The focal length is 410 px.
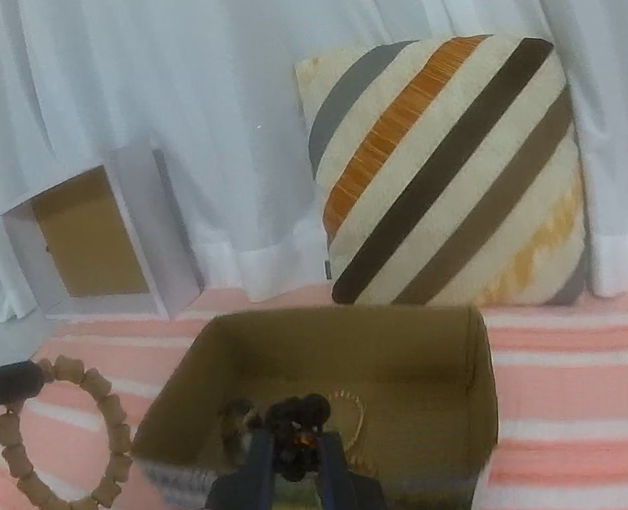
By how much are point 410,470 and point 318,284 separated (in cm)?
39.3

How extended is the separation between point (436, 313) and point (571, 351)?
0.638 ft

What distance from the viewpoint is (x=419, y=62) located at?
0.480 metres

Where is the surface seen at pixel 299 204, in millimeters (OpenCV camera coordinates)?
(-23, -82, 646)

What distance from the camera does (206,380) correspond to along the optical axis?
0.395 m

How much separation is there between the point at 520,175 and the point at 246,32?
42.0cm

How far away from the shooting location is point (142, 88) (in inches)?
24.30

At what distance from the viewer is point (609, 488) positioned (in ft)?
0.735

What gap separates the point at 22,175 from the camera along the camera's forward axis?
0.772 meters

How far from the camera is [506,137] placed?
1.477 ft

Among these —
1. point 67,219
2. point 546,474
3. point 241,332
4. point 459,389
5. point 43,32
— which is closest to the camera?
point 546,474

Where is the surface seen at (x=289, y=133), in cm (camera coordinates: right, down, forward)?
(-3.6, -19.1, 60.9)

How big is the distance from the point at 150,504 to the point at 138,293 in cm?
54.2

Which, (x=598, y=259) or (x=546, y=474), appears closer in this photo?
(x=546, y=474)

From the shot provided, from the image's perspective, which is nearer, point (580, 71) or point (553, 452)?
point (553, 452)

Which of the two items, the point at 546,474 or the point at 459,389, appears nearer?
the point at 546,474

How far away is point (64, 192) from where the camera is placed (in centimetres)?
71.7

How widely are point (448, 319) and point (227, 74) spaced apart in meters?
0.451

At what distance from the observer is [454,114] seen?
1.529ft

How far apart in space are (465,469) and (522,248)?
0.963ft

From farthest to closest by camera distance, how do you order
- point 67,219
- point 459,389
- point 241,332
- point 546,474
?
point 67,219, point 241,332, point 459,389, point 546,474

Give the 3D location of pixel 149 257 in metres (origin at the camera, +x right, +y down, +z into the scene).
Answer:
(-0.279, -0.002, 0.651)

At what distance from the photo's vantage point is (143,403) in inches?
18.08
